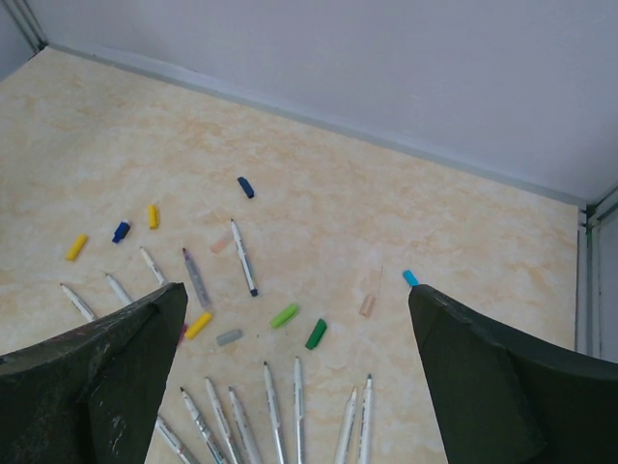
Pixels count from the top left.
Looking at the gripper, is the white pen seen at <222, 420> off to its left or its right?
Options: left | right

left

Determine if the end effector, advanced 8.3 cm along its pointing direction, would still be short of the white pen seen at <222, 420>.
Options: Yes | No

No

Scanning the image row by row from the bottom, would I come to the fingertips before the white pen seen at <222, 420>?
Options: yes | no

no

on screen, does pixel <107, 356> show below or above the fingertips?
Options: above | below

below

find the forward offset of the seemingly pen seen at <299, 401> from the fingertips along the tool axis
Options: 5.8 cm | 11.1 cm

5.8 cm

